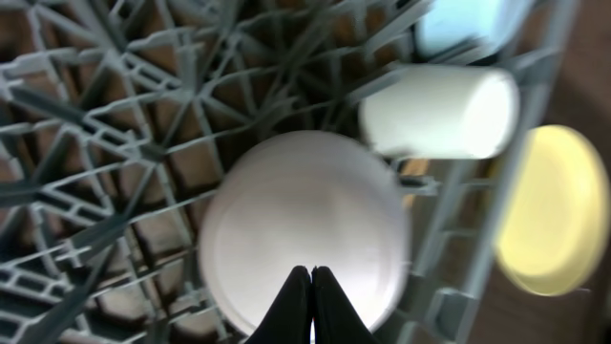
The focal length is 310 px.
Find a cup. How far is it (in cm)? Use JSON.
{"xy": [442, 116], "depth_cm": 19.9}
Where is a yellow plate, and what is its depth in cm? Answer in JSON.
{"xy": [555, 224], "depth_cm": 36.7}
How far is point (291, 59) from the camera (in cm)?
24.6
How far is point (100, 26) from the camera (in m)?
0.179
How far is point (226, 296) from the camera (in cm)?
14.4
